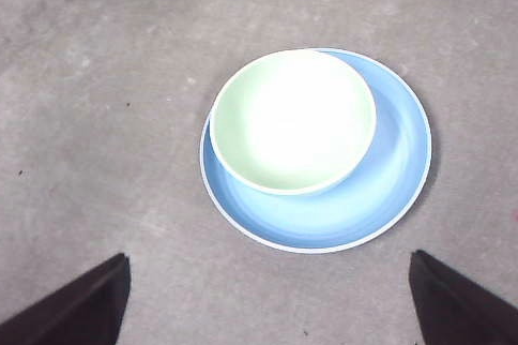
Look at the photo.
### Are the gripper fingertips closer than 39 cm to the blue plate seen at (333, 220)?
Yes.

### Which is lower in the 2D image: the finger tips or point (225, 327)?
Point (225, 327).

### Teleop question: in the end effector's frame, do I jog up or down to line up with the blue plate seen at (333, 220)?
Down.

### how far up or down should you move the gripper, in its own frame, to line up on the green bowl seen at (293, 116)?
6.3 cm down.

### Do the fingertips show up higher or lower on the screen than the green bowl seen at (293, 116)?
Lower.

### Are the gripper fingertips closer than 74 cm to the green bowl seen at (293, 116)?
Yes.

